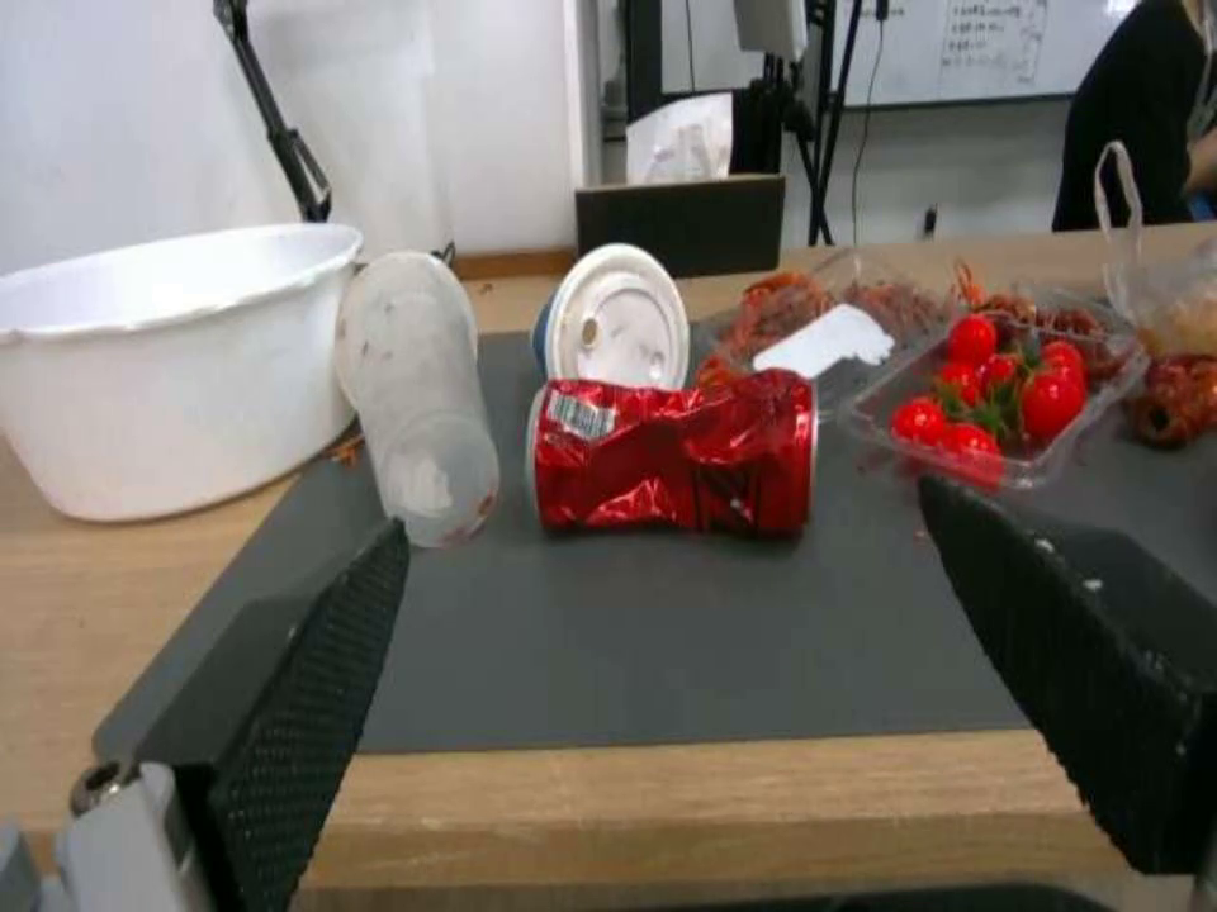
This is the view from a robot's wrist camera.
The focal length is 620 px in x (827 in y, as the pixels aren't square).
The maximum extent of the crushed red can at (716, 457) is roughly 129 mm.
